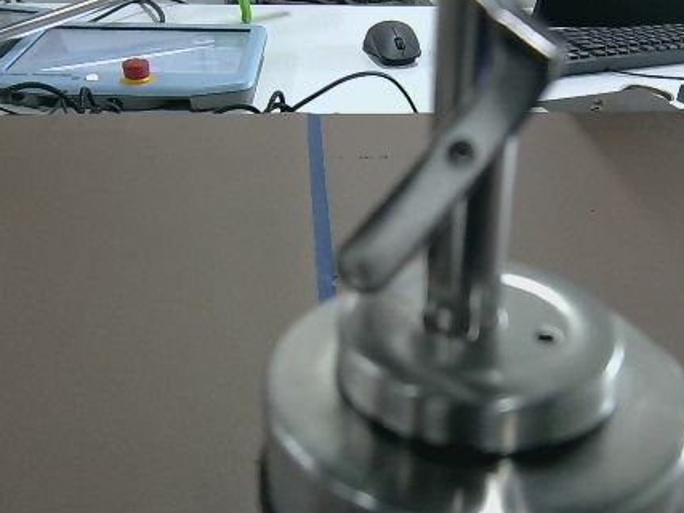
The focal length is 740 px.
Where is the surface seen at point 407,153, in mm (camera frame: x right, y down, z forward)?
(47, -74, 532)

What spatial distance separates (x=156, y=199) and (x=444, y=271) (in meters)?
0.335

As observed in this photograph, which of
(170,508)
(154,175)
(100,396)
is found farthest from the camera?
(154,175)

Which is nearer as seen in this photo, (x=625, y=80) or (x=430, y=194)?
(x=430, y=194)

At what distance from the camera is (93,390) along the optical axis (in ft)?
1.069

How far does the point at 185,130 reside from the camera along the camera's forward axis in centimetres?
55.2

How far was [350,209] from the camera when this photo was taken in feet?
1.514

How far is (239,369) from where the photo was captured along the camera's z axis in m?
0.338

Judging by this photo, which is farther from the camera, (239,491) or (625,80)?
(625,80)

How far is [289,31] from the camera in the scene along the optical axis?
3.580 feet

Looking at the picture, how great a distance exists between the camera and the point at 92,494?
0.280 metres

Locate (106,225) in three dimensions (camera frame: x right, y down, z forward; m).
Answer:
(-0.138, -0.018, 0.440)

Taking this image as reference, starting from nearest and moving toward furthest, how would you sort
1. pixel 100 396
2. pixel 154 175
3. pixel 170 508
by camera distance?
pixel 170 508 < pixel 100 396 < pixel 154 175

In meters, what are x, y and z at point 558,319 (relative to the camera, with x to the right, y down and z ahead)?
(0.050, 0.015, 0.171)

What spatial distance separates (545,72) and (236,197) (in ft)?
1.129

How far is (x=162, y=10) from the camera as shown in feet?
3.644

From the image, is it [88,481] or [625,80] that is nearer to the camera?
[88,481]

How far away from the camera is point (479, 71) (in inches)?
5.83

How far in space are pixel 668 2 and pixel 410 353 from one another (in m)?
0.661

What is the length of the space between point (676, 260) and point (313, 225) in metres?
0.214

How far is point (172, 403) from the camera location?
32.0 cm

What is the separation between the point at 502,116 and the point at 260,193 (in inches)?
13.38

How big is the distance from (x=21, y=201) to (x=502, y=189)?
381 millimetres
